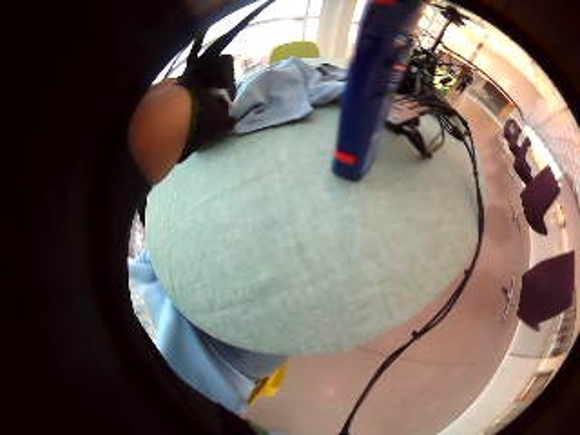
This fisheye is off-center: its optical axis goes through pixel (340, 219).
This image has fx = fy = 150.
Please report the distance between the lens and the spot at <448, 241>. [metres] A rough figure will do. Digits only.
0.14

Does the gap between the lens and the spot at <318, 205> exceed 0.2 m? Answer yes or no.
no

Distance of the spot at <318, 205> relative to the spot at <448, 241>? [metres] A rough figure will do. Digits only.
0.15

